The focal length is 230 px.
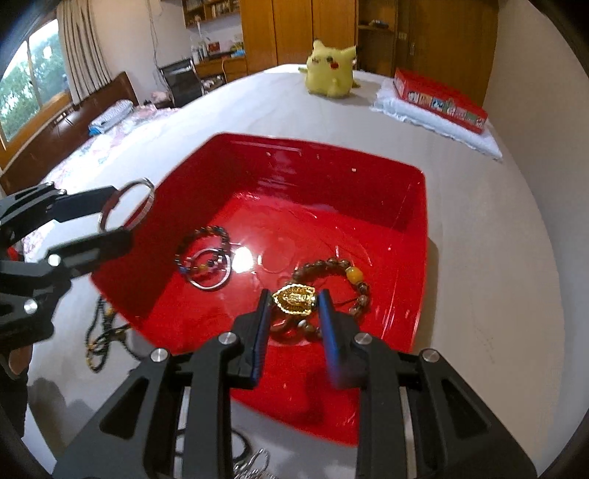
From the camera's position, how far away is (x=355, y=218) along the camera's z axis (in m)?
0.245

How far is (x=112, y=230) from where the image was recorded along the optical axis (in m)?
0.088

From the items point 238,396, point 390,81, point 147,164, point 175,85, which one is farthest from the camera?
point 175,85

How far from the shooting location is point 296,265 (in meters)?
0.214

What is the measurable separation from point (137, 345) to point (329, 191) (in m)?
0.266

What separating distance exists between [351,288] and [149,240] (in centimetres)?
20.7

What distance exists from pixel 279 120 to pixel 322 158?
0.242m

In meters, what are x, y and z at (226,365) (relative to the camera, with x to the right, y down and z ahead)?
(-0.024, 0.043, 0.068)

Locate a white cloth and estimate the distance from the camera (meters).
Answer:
(434, 123), 0.388 meters

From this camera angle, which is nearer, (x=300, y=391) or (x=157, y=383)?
(x=157, y=383)

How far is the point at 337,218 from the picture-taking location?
9.71 inches

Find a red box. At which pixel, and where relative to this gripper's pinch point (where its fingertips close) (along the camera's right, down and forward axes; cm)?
(440,100), offset (34.8, -37.7, 25.0)

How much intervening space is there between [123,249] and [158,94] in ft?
9.564

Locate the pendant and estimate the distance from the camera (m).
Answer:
[295,299], 0.127 m

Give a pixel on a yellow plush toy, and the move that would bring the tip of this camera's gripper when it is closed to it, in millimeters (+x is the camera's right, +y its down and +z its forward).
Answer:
[331, 76], offset (86, -431, 300)

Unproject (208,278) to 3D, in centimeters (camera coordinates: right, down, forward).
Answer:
(-8.5, 3.6, 20.8)

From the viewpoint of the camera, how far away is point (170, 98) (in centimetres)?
186.0

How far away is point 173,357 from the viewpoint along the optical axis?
0.068m

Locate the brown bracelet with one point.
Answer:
[331, 280]

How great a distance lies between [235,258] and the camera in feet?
0.726

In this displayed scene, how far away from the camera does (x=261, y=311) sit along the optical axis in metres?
0.098

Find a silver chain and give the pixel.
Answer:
[254,466]

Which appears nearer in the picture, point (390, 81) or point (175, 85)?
point (390, 81)
